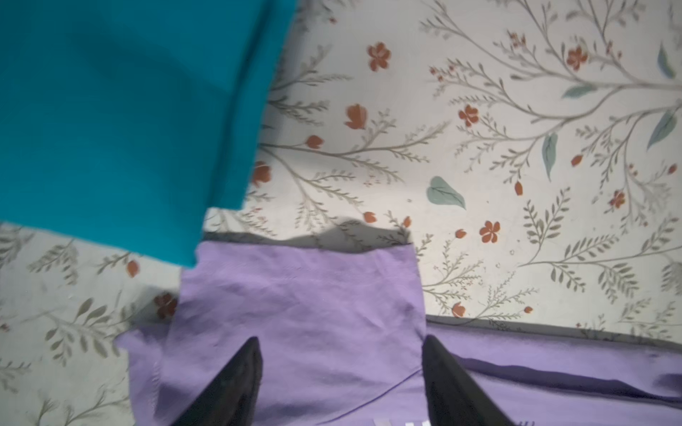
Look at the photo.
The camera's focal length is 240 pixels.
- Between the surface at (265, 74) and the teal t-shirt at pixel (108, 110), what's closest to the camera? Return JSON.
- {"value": "teal t-shirt at pixel (108, 110)"}
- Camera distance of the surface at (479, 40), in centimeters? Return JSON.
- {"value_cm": 16.7}
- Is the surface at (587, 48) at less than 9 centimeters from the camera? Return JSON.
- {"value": false}
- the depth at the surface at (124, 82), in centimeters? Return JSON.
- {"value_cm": 8.9}
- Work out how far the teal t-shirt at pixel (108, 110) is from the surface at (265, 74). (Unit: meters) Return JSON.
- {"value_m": 0.066}
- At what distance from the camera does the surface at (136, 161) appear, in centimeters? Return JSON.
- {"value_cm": 9.6}
